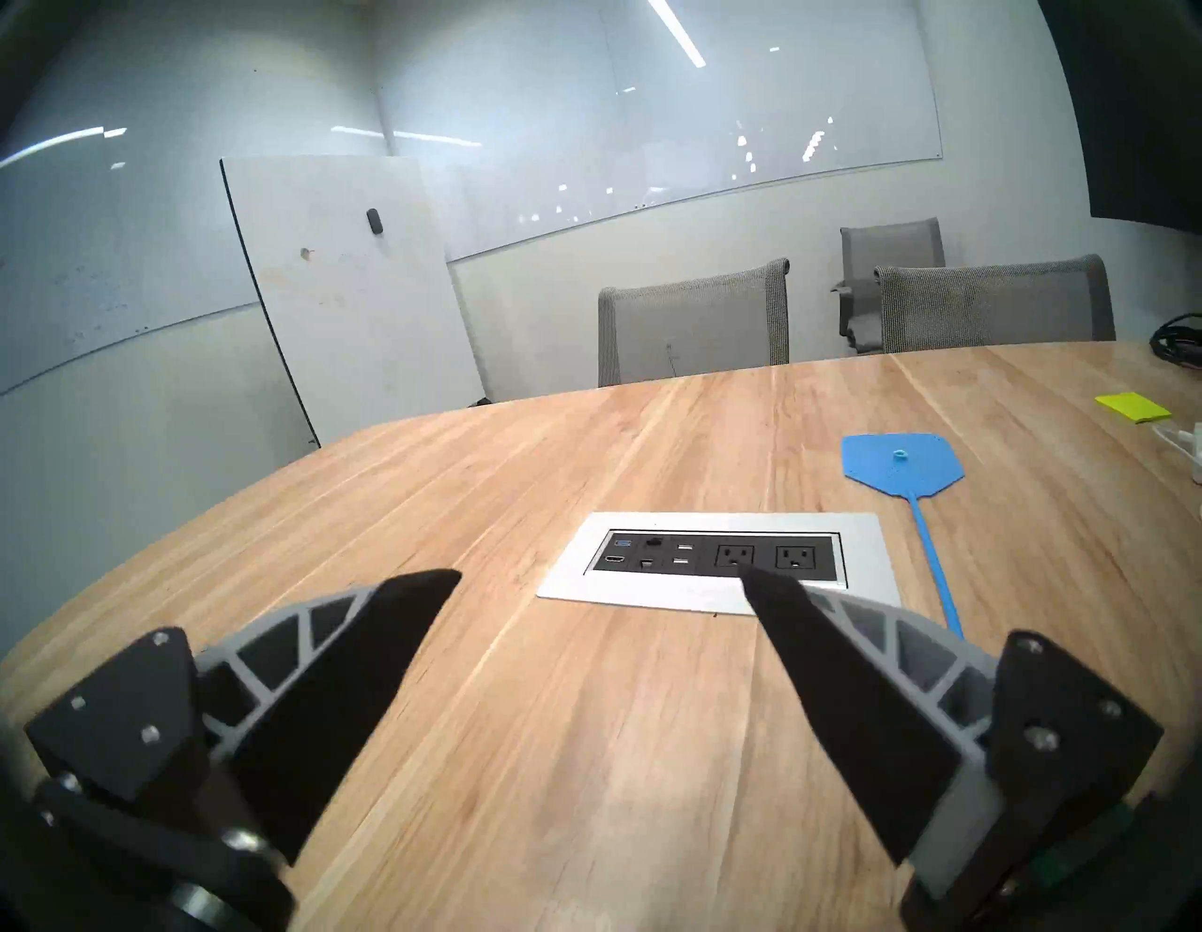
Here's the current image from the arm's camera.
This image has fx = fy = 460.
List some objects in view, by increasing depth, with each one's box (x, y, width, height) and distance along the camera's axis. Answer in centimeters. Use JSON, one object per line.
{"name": "table power outlet panel", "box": [592, 530, 249, 52], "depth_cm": 31.7}
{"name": "gray mesh chair", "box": [877, 255, 238, 97], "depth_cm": 73.1}
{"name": "gray mesh chair", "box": [598, 258, 191, 129], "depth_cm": 93.4}
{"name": "gray mesh chair", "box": [832, 217, 113, 137], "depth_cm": 189.1}
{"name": "white board", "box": [222, 156, 261, 287], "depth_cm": 209.2}
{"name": "white board", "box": [377, 0, 564, 259], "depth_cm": 233.2}

